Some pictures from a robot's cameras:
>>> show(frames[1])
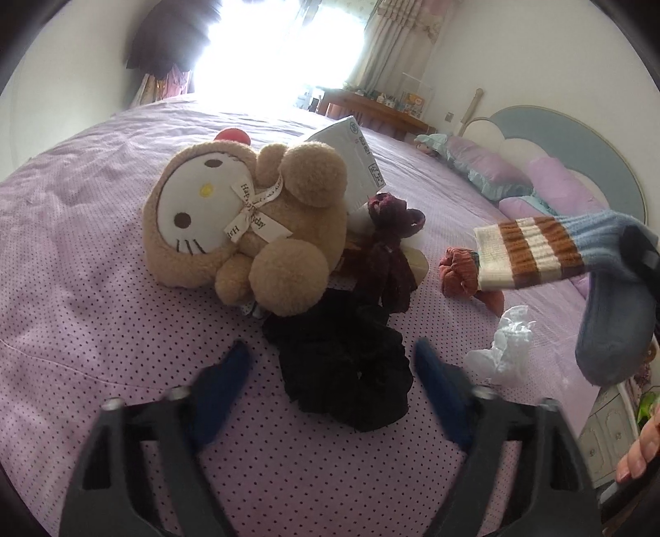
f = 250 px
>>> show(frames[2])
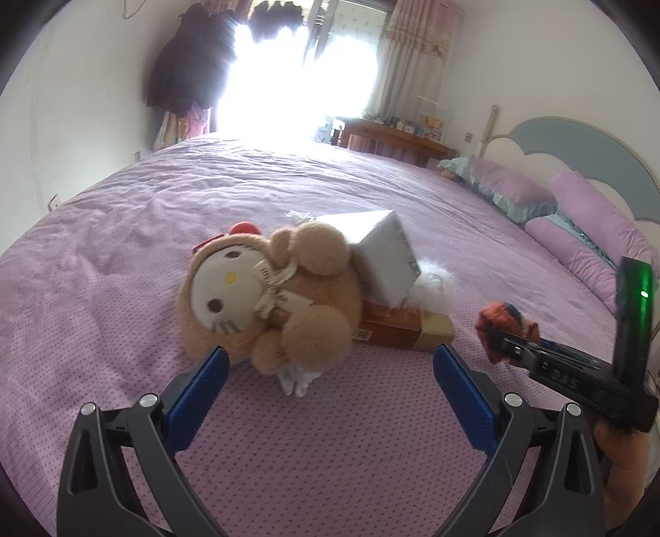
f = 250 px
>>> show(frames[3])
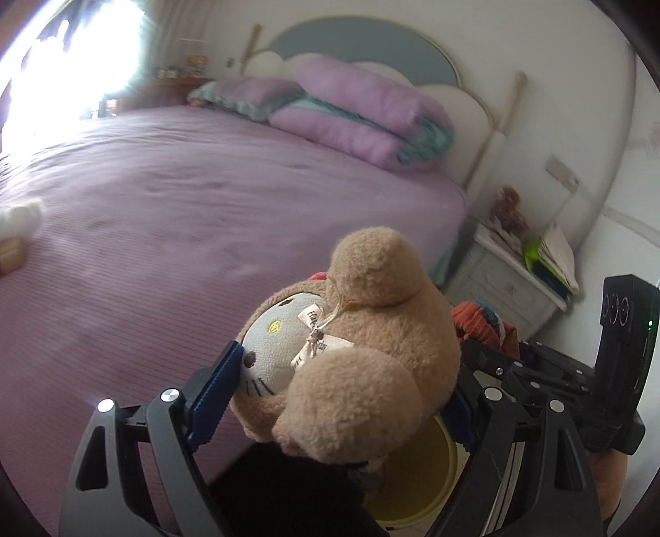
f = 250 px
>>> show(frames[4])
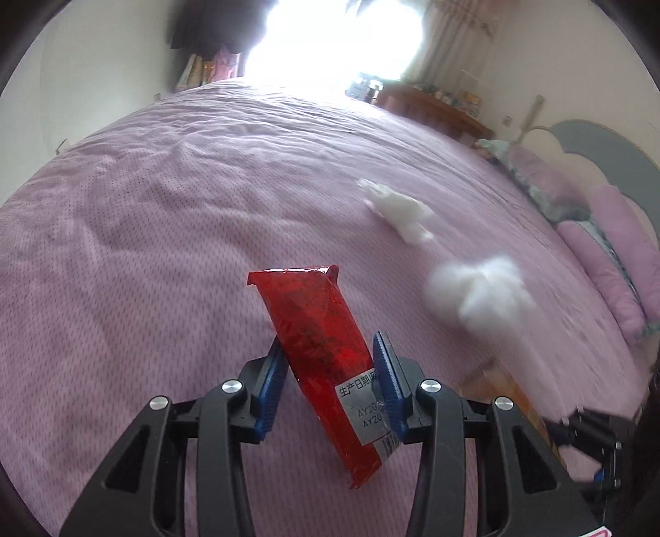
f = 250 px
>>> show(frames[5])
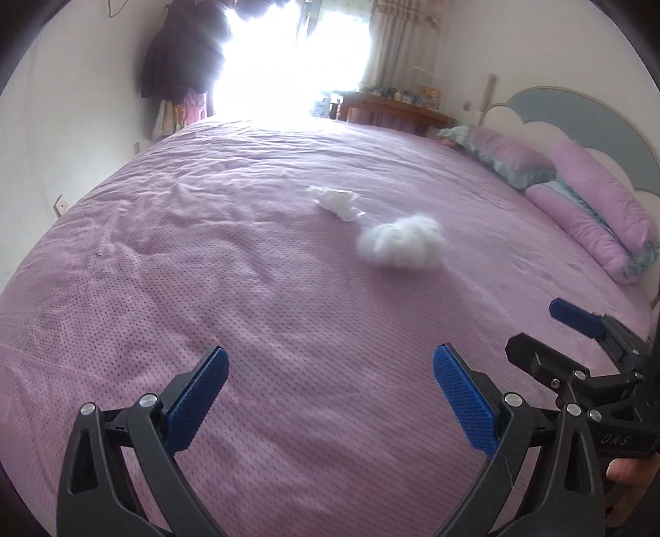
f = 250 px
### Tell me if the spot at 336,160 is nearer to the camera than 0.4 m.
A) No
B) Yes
A

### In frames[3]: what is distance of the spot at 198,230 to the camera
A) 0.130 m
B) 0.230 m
B

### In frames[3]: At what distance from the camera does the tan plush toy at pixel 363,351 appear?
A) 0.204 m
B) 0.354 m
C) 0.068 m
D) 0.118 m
C

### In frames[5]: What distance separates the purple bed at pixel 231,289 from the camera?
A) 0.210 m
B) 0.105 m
A

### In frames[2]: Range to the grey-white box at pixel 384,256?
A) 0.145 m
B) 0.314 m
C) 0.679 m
A

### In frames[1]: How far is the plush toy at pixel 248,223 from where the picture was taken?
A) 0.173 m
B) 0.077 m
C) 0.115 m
C

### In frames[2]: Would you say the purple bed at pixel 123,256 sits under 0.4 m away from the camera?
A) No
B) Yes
B

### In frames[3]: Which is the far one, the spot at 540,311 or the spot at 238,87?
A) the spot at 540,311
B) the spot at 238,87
B

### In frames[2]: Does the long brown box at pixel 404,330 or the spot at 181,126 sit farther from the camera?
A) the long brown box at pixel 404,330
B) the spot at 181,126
B

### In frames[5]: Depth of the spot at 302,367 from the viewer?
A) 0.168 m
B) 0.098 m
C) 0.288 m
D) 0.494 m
A

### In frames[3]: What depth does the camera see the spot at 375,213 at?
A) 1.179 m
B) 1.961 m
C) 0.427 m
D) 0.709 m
C

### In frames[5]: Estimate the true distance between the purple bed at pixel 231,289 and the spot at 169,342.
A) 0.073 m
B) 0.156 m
A

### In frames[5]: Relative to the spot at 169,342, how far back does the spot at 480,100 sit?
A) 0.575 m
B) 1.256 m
B

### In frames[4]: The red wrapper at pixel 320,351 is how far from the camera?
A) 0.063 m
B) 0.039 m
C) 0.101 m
C

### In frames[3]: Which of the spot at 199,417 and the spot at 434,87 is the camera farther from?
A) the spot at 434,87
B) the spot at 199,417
A

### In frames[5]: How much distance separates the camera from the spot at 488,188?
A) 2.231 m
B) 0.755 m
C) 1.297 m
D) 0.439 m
B

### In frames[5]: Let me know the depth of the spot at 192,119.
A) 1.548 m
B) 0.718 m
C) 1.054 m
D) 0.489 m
A

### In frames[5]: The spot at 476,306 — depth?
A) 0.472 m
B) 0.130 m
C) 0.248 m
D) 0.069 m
C

